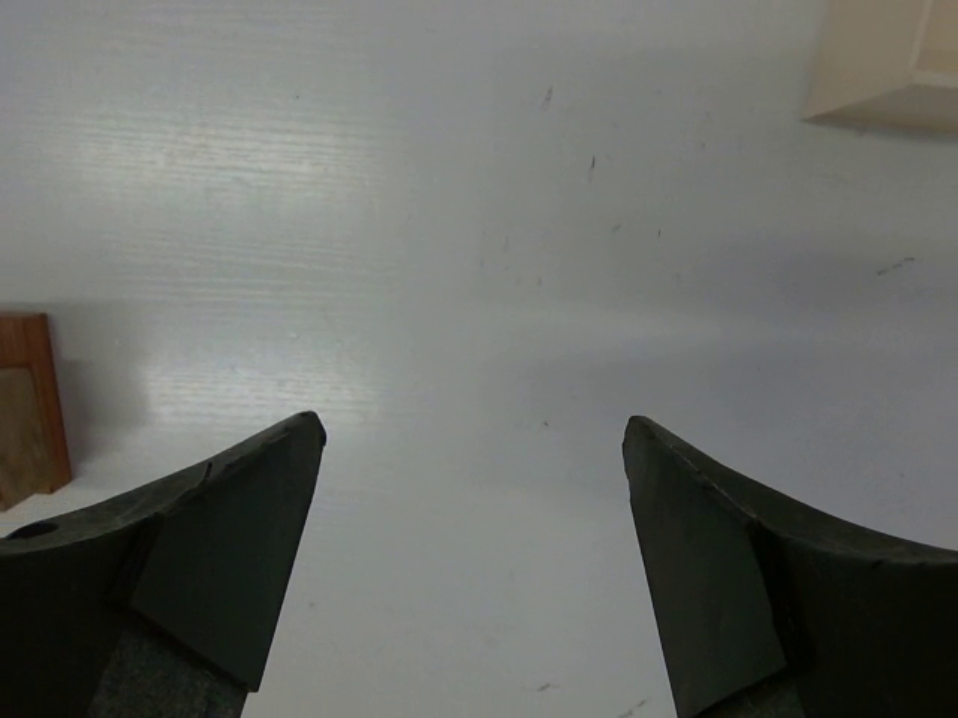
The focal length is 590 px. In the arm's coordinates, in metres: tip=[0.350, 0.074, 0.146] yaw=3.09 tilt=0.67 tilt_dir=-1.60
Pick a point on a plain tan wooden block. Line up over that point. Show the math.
Plain tan wooden block: at (35, 456)
Spot straight below the gripper: (488, 336)
Error right in the image ≈ -0.213 m
Error up in the image ≈ -0.055 m
Image right, in the arm's axes = (cos(yaw), sin(yaw)) = (cos(3.09), sin(3.09)) = (-0.999, 0.052)
Image up, in the arm's axes = (-sin(yaw), cos(yaw)) = (-0.052, -0.999)
Move = error right × image right + error up × image up = -0.213 × (-0.999, 0.052) + (-0.055) × (-0.052, -0.999) = (0.216, 0.044) m
Target = tip + move = (0.350, 0.074) + (0.216, 0.044) = (0.566, 0.118) m
Length of the move = √(0.216² + 0.044²) = 0.220 m
Lined up before the move (within 0.02 m)? 0.220 ≥ 0.02, so no
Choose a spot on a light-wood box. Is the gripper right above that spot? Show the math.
Light-wood box: at (886, 71)
Spot straight below the gripper: (488, 336)
Error right in the image ≈ 0.141 m
Error up in the image ≈ 0.103 m
Image right, in the arm's axes = (cos(yaw), sin(yaw)) = (cos(3.09), sin(3.09)) = (-0.999, 0.052)
Image up, in the arm's axes = (-sin(yaw), cos(yaw)) = (-0.052, -0.999)
Move = error right × image right + error up × image up = 0.141 × (-0.999, 0.052) + 0.103 × (-0.052, -0.999) = (-0.146, -0.096) m
Target = tip + move = (0.350, 0.074) + (-0.146, -0.096) = (0.204, -0.022) m
Length of the move = √((-0.146)² + (-0.096)²) = 0.175 m
Lined up (within 0.02 m)? 0.175 ≥ 0.02, so no
